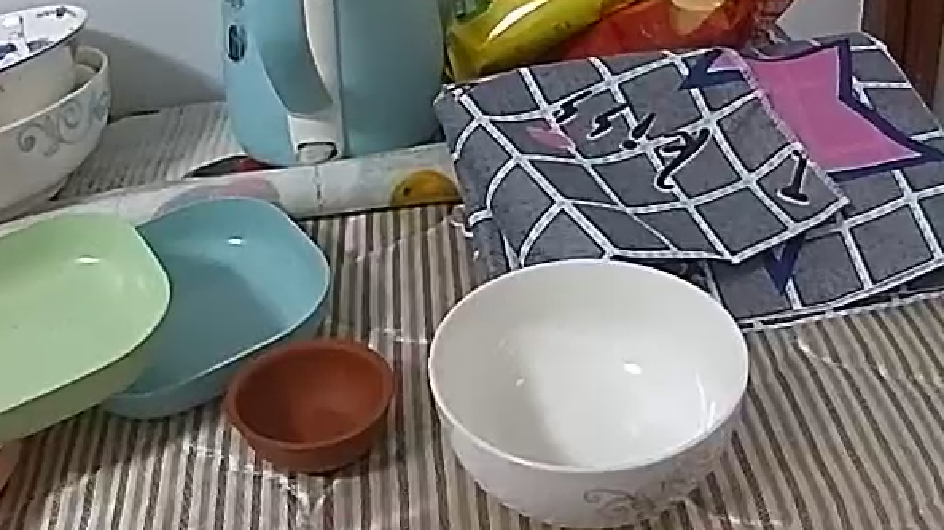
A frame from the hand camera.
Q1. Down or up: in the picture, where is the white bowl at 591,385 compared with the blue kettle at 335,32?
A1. down

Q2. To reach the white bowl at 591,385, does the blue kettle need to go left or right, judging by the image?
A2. right

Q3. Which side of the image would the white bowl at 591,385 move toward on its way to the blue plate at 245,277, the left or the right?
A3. left

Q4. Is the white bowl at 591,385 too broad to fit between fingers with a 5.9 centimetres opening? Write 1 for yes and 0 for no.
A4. 1

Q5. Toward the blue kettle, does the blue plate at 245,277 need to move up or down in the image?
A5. up

